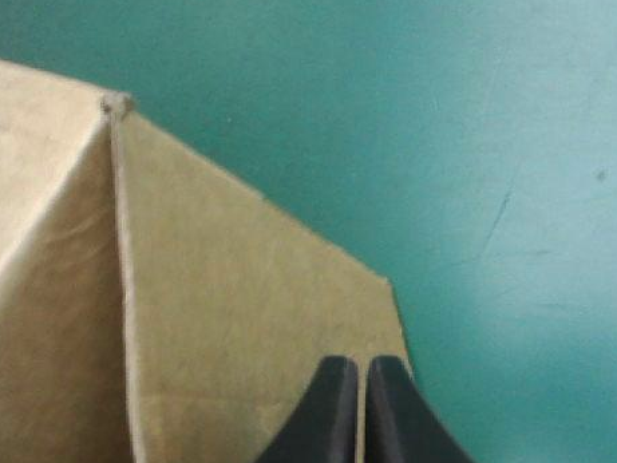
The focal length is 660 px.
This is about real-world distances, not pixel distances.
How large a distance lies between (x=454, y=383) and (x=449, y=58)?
0.137m

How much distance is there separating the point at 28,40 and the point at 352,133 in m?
0.201

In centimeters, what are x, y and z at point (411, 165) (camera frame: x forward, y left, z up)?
(28.2, -4.4, 2.9)

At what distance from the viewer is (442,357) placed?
264 millimetres

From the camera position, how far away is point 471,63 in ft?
0.912

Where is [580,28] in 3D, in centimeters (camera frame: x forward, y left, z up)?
(26.2, -11.0, 8.2)

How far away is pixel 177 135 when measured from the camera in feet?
1.082

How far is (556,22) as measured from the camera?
0.266 m

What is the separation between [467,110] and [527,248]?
0.209ft

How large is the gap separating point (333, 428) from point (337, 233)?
0.201m

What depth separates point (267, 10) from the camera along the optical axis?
0.322 meters

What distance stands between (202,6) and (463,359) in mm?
214

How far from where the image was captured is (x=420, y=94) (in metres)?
0.285

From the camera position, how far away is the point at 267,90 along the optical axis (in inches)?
12.39

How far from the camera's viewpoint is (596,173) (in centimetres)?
25.2

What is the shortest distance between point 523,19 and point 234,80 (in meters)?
0.136

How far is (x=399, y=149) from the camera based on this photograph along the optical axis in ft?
0.936

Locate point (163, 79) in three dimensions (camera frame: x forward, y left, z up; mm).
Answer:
(339, 72, 76)
